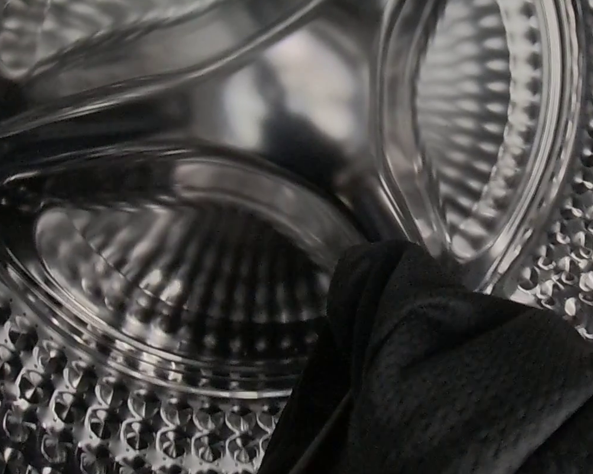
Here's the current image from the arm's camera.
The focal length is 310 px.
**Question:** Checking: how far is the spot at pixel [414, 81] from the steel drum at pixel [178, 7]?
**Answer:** 143mm

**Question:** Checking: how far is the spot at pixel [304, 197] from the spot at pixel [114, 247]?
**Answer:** 144mm

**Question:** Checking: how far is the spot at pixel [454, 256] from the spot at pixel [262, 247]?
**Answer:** 161mm

